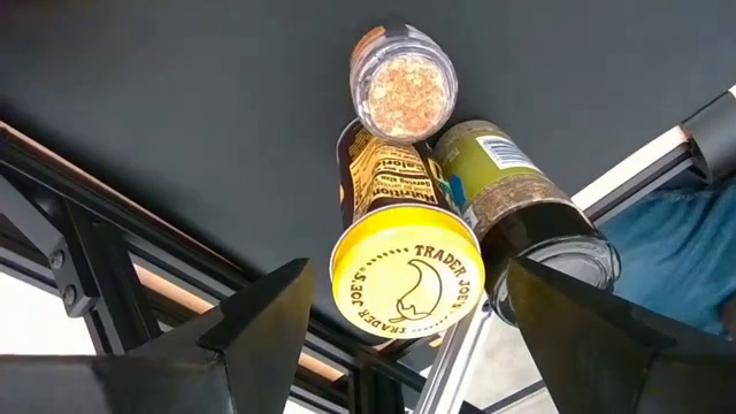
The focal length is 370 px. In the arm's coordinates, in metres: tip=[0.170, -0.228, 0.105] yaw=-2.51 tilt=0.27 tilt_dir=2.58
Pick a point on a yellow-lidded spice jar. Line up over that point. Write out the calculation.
Yellow-lidded spice jar: at (409, 282)
Spot straight below the gripper: (404, 273)
Gap right in the picture: about 0.001 m
Gap up in the picture: about -0.003 m
Picture right, in the arm's axes = (cos(yaw), sin(yaw)) = (cos(-2.51), sin(-2.51)) = (-0.807, -0.590)
Picture up, in the arm's axes = (-sin(yaw), cos(yaw)) = (0.590, -0.807)
Move = gap right * picture right + gap up * picture up = 0.001 * (-0.807, -0.590) + (-0.003) * (0.590, -0.807) = (-0.003, 0.002) m
Goal = tip + move = (0.170, -0.228) + (-0.003, 0.002) = (0.167, -0.226) m
Distance to move = sqrt((-0.003)^2 + 0.002^2) = 0.004 m
Lined up before the move (within 0.02 m)? 0.004 < 0.02, so yes
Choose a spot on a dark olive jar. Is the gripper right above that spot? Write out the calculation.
Dark olive jar: at (519, 201)
Spot straight below the gripper: (404, 273)
Gap right in the picture: about 0.046 m
Gap up in the picture: about 0.005 m
Picture right, in the arm's axes = (cos(yaw), sin(yaw)) = (cos(-2.51), sin(-2.51)) = (-0.807, -0.590)
Picture up, in the arm's axes = (-sin(yaw), cos(yaw)) = (0.590, -0.807)
Move = gap right * picture right + gap up * picture up = 0.046 * (-0.807, -0.590) + 0.005 * (0.590, -0.807) = (-0.034, -0.031) m
Goal = tip + move = (0.170, -0.228) + (-0.034, -0.031) = (0.136, -0.259) m
Distance to move = sqrt((-0.034)^2 + (-0.031)^2) = 0.046 m
Lined up (within 0.02 m)? 0.046 >= 0.02, so no
